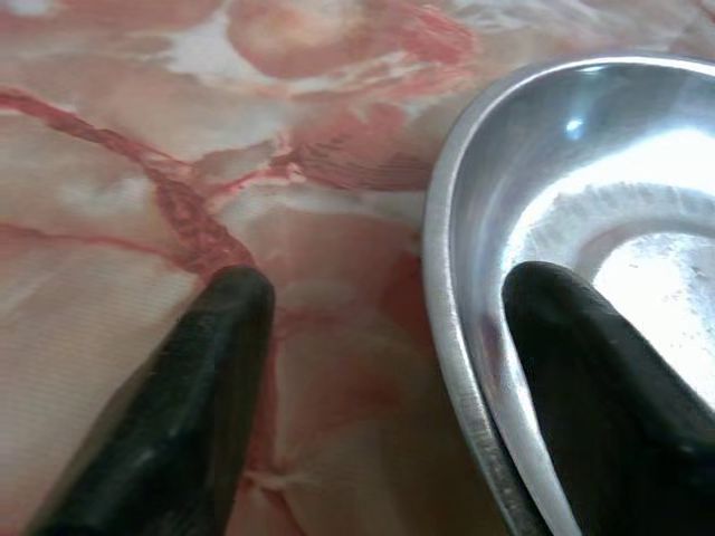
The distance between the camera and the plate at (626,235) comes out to 14 cm.
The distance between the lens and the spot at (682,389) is 6 cm.
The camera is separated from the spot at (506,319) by 10 cm.
